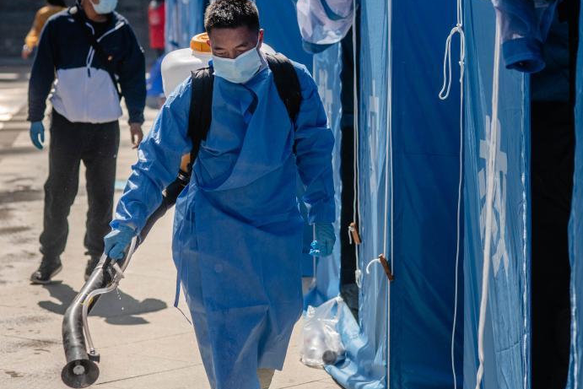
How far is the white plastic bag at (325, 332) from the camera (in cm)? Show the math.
Endpoints: (322, 303), (322, 368)
Actual size ≈ 33.8 cm
Size in pixels = 368 - 303 = 65 px
Focal length ≈ 1180 px
Depth = focal length × actual size / size in pixels = 1180 × 33.8 / 65 = 613.6 cm
